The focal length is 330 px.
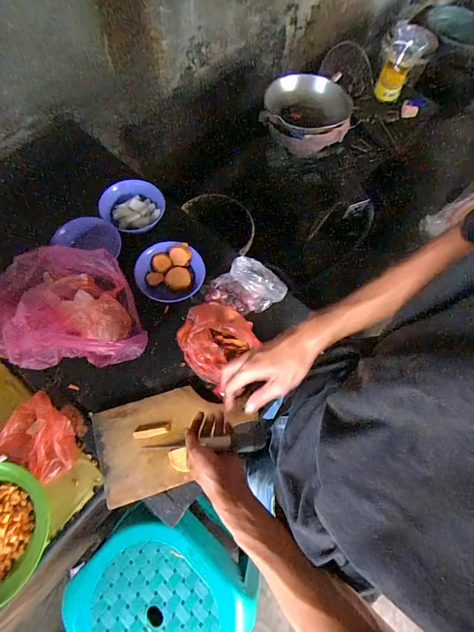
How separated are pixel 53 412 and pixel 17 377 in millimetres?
128

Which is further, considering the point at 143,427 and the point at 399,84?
the point at 399,84

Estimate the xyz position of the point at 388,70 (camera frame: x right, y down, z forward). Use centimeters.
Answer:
(60.5, -97.8, 133.0)

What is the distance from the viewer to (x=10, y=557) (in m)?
0.549

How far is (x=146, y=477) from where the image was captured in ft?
1.929

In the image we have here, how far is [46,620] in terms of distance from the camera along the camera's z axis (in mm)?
1153

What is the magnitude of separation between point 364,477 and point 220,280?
52.0 centimetres

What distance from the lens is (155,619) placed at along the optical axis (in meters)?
0.623

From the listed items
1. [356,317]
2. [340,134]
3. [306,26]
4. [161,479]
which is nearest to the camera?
[356,317]

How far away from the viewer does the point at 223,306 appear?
696 millimetres

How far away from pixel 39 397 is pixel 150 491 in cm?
27.5

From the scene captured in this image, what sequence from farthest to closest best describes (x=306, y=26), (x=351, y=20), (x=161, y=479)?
(x=351, y=20)
(x=306, y=26)
(x=161, y=479)

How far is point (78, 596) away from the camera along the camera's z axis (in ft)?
2.007

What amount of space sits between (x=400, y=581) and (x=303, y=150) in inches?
47.03

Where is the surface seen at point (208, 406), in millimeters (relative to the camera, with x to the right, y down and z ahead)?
(-54, 174, 638)

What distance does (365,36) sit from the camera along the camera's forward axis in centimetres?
192.8

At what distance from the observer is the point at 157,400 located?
0.644m

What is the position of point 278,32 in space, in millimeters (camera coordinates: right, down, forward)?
(170, -1157, 1359)

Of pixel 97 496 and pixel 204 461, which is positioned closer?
pixel 204 461

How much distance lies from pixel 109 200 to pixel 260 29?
1.050 m

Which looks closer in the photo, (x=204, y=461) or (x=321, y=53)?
(x=204, y=461)

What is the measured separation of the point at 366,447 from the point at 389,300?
189 mm

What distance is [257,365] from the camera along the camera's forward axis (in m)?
0.442
